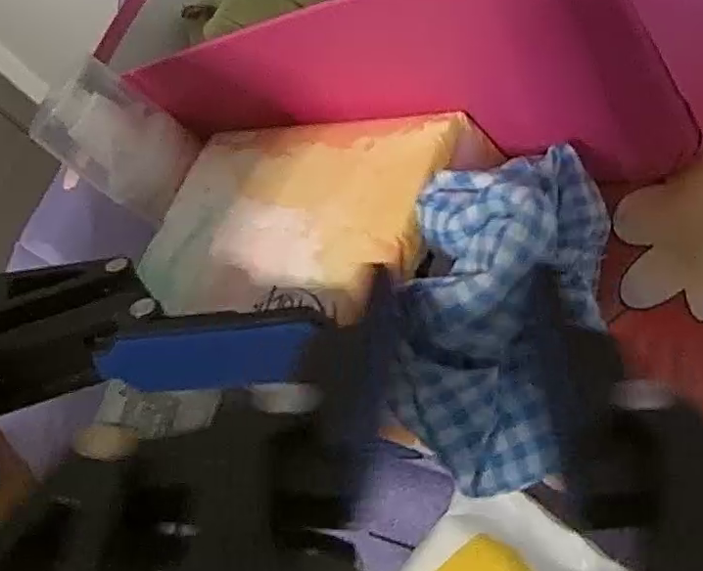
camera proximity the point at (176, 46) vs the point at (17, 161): The point at (176, 46)
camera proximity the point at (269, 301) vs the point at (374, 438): The point at (374, 438)
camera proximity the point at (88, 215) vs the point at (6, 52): The point at (88, 215)
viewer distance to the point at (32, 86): 1.36 metres
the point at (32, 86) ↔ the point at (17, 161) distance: 0.20 metres
